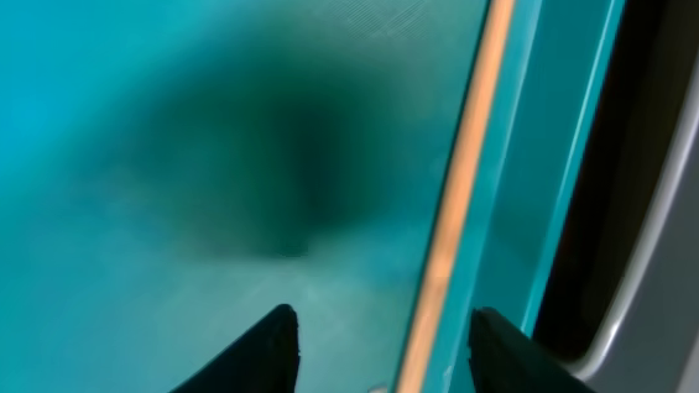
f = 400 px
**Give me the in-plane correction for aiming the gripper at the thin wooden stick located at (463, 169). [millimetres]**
24 mm to the right and 24 mm up should do it.

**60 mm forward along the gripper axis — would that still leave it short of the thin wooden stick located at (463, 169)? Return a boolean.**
false

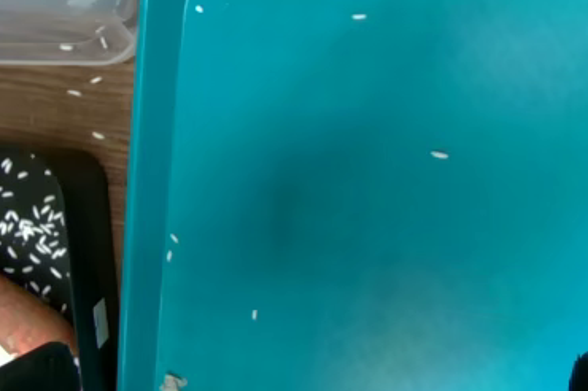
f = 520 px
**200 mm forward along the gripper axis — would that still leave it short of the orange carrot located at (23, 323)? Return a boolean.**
false

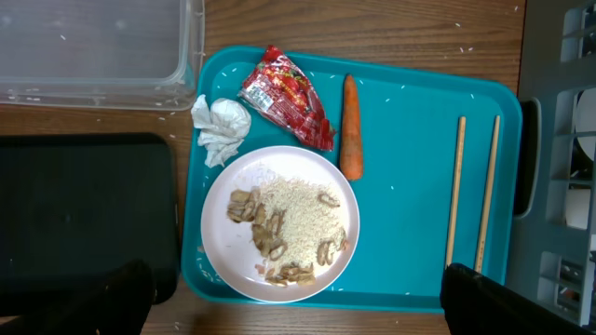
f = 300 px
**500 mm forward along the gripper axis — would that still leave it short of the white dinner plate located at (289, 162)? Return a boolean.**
false

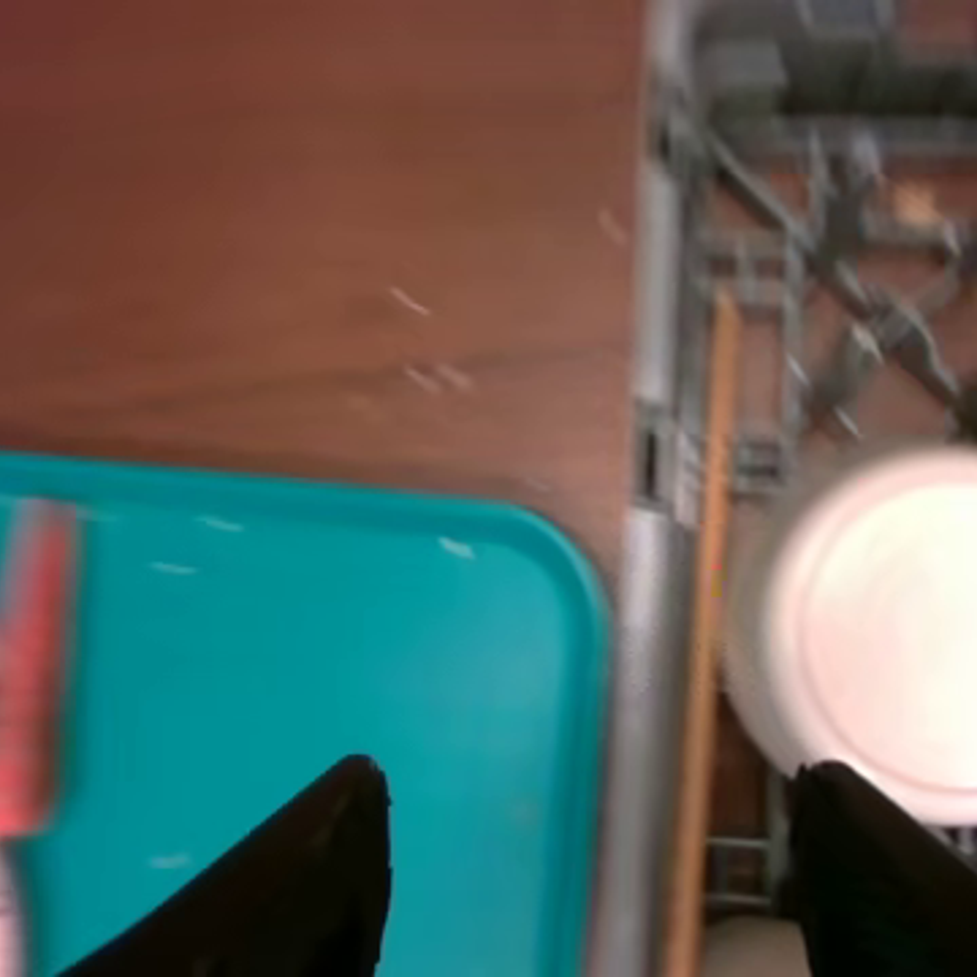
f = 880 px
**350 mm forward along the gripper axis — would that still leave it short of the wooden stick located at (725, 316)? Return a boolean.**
false

